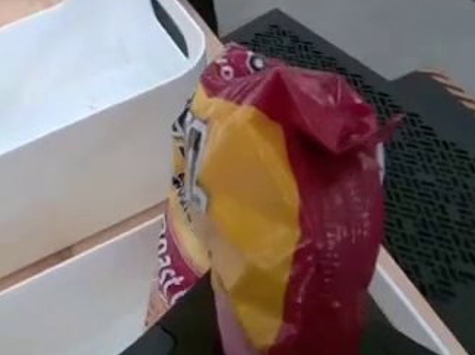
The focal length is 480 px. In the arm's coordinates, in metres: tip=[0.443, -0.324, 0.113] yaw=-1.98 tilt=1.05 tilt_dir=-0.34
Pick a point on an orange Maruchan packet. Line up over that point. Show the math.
Orange Maruchan packet: pixel (274, 215)
Going straight down, the gripper lands: below the image
Offset right in the image ≈ 0.003 m
Offset up in the image ≈ -0.019 m, ignoring height (the point only appears above the landing spot because of the viewpoint)
Image right, in the arm's axes = (cos(yaw), sin(yaw)) = (cos(-1.98), sin(-1.98)) = (-0.398, -0.917)
Image up, in the arm's axes = (-sin(yaw), cos(yaw)) = (0.917, -0.398)
Move = offset right * image right + offset up * image up = 0.003 * (-0.398, -0.917) + (-0.019) * (0.917, -0.398) = (-0.019, 0.005) m
Goal = tip + move = (0.443, -0.324) + (-0.019, 0.005) = (0.424, -0.319) m
Distance to move = sqrt((-0.019)^2 + 0.005^2) = 0.01965 m
Lined up before the move (within 0.02 m)? 0.01965 < 0.02, so yes
